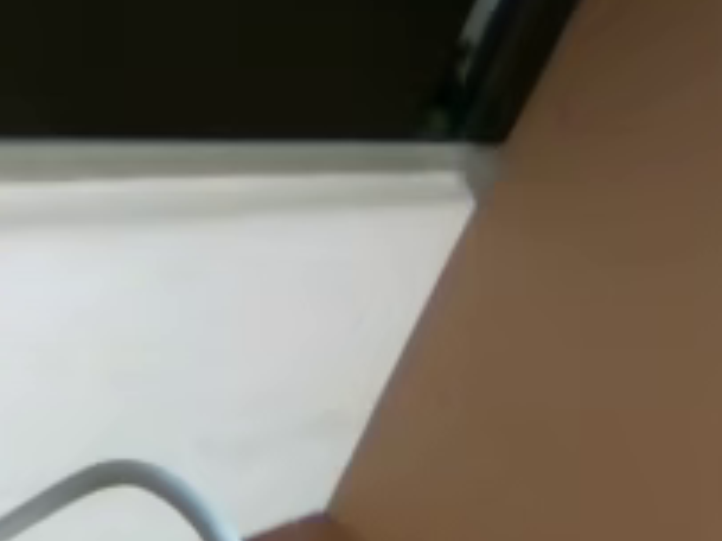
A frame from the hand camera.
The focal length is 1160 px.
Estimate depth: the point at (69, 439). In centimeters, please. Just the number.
77.1
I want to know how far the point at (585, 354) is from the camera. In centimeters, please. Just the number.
97.6
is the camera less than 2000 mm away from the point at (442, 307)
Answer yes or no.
yes
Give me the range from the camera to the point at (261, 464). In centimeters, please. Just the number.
100.2
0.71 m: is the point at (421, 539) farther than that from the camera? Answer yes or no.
yes
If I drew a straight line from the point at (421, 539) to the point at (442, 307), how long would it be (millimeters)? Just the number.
222
